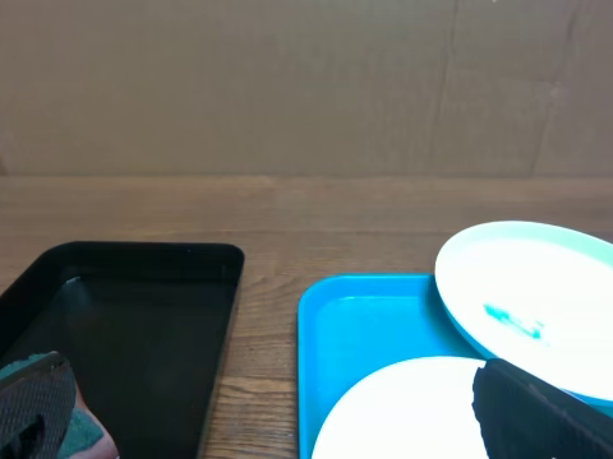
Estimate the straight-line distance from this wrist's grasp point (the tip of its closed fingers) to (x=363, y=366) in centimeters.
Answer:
22.7

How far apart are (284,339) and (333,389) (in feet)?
0.204

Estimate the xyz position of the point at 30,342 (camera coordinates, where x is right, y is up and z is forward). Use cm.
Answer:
(-21.9, -9.0, 31.0)

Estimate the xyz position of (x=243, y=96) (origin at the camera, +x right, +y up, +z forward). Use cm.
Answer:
(-9.1, 19.0, 58.6)

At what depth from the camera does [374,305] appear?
36.4 cm

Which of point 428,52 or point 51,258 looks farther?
point 428,52

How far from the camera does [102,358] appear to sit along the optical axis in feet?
0.983

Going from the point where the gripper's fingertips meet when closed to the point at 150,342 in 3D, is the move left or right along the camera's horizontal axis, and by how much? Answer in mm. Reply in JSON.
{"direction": "left", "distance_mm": 115}

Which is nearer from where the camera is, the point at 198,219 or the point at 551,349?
the point at 551,349

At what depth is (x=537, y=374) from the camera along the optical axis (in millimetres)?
289

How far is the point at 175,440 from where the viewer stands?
0.249m

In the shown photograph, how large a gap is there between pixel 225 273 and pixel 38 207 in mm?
337

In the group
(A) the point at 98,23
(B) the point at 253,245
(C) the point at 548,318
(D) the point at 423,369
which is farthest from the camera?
(A) the point at 98,23

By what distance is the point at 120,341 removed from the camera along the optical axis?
0.317 m

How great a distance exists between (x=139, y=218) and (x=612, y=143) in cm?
65.7

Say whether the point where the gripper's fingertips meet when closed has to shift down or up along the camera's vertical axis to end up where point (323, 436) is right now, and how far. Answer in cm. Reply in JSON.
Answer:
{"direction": "down", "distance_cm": 8.3}

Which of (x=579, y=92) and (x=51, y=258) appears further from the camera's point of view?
(x=579, y=92)

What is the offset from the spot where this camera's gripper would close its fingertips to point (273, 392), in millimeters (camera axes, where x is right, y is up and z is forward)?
(-15, -80, 193)

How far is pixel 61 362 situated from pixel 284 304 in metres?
0.287

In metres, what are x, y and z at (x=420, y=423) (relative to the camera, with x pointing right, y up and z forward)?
(0.070, -0.121, 0.262)

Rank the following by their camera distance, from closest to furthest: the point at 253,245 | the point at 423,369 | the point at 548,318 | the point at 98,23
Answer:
the point at 423,369 → the point at 548,318 → the point at 253,245 → the point at 98,23

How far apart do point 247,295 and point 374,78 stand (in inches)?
14.17

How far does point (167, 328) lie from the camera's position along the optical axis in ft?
1.086

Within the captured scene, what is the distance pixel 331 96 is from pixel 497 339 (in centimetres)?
39.3

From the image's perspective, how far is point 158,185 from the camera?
59.9cm

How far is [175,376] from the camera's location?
0.950 feet

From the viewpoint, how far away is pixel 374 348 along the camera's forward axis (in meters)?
0.321
